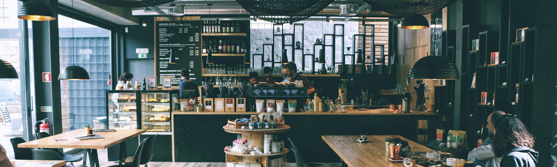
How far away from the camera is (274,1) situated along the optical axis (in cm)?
154

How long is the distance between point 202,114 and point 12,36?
9.71 ft

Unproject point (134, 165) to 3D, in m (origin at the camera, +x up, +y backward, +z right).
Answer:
(-0.88, -3.80, -1.54)

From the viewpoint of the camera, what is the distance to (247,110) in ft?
18.5

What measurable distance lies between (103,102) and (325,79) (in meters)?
4.88

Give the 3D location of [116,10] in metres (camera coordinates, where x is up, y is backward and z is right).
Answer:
(1.40, -6.82, -3.12)

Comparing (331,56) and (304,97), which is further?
(331,56)

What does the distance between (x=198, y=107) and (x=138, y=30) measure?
3.52 m

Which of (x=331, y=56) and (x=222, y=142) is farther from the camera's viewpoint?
(x=331, y=56)

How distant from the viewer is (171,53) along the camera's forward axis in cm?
752

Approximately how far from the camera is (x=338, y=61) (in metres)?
8.65

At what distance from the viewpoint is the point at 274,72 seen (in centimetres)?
784

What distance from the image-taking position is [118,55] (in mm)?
8039

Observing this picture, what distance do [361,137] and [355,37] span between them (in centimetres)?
486

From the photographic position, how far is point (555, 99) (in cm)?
370

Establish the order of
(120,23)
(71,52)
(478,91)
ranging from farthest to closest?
(120,23) > (71,52) > (478,91)

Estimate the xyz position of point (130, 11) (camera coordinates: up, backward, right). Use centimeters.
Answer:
(155, -759, -317)

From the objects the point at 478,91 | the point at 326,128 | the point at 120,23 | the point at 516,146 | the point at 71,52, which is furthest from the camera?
the point at 120,23

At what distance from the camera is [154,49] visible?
8.06m

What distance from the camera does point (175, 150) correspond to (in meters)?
5.64

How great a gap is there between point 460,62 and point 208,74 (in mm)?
4965

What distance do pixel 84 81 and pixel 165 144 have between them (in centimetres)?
256

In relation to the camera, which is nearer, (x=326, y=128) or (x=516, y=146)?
(x=516, y=146)
